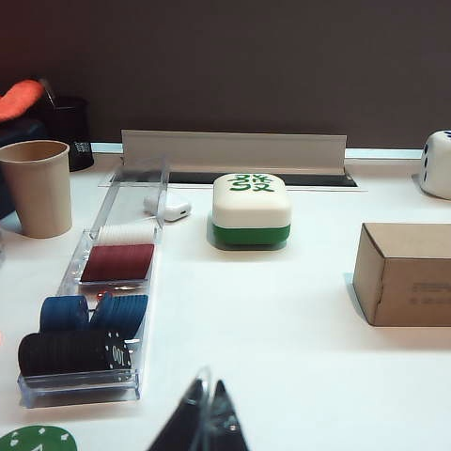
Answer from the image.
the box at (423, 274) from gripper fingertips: 288 mm
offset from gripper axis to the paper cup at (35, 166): Left by 211 mm, down by 79 mm
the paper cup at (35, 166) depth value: 436 mm
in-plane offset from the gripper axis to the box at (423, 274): Right by 147 mm, down by 120 mm
